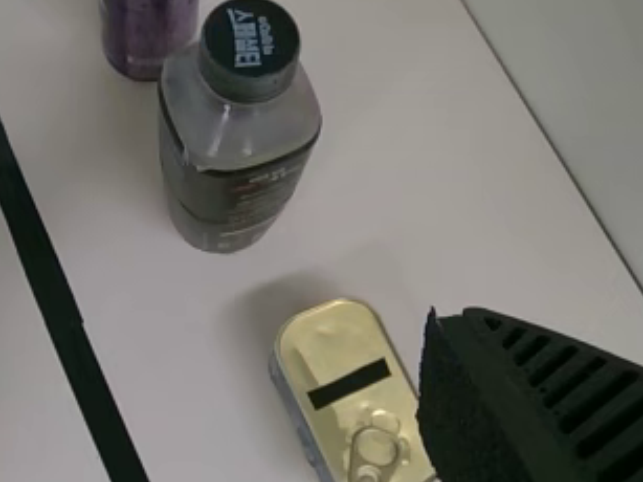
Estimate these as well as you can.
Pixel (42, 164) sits 0.464 m from the camera.
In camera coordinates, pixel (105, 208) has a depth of 0.462 m.
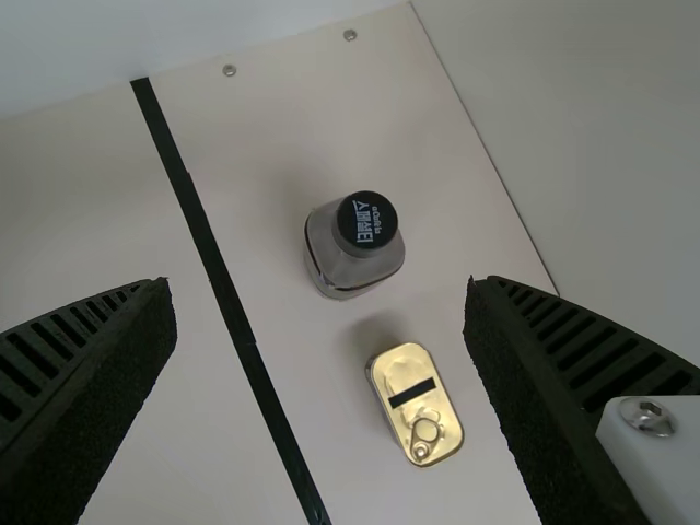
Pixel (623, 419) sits 0.061 m from the camera.
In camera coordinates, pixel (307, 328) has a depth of 0.407 m.
